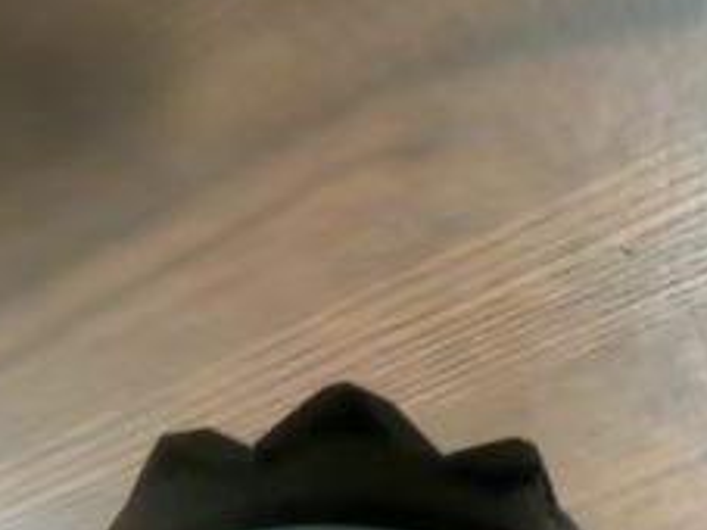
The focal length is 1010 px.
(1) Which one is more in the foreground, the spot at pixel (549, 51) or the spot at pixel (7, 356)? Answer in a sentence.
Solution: Between the spot at pixel (549, 51) and the spot at pixel (7, 356), the one closer to the camera is the spot at pixel (549, 51).
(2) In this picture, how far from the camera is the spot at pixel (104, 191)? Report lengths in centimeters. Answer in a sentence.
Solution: From the viewpoint of this photo, the spot at pixel (104, 191) is 16.4 cm away.
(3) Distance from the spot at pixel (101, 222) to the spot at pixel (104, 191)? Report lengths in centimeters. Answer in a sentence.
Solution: Measured in 3D, the distance from the spot at pixel (104, 191) to the spot at pixel (101, 222) is 0.6 cm.
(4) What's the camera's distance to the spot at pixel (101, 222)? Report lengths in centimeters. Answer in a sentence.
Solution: The spot at pixel (101, 222) lies at roughly 16.6 cm from the camera.
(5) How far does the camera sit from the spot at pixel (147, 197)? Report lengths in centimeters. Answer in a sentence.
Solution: The spot at pixel (147, 197) sits 16.4 cm from the camera.
